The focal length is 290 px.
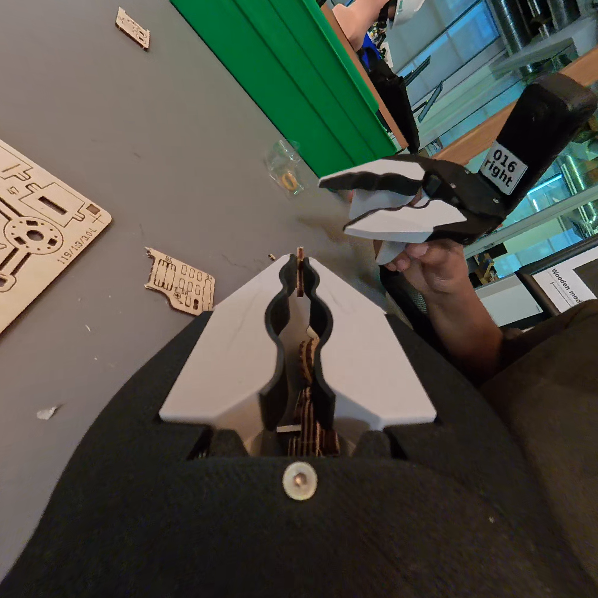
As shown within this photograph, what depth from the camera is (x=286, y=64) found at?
297 millimetres

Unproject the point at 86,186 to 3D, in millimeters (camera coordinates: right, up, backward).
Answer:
(-99, 53, -134)

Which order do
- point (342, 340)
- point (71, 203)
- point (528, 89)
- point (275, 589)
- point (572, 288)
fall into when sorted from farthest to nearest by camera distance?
point (572, 288) > point (528, 89) > point (71, 203) > point (342, 340) > point (275, 589)

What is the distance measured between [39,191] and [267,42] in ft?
0.943

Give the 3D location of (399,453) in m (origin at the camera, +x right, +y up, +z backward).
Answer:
(0.021, -0.031, -0.061)

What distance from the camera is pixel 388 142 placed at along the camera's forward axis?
1.108ft

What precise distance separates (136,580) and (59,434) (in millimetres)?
75

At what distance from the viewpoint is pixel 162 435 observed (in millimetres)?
63

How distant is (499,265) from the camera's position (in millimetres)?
4147

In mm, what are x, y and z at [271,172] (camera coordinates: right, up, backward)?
(-27, 128, -284)

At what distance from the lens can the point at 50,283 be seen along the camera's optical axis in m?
0.109

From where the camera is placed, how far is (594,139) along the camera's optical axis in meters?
3.575

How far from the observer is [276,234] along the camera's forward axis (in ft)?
0.804

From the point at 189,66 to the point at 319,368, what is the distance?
0.307 meters

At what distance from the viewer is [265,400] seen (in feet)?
0.232

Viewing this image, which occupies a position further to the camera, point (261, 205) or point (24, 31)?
point (261, 205)

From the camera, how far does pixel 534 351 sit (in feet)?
0.953

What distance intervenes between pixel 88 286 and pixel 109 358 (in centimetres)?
3.0

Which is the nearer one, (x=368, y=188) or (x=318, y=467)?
(x=318, y=467)

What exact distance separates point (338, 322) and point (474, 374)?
0.350 m

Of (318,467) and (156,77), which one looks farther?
(156,77)

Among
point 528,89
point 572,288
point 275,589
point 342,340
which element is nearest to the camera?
point 275,589

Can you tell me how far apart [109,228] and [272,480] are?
13.4 centimetres
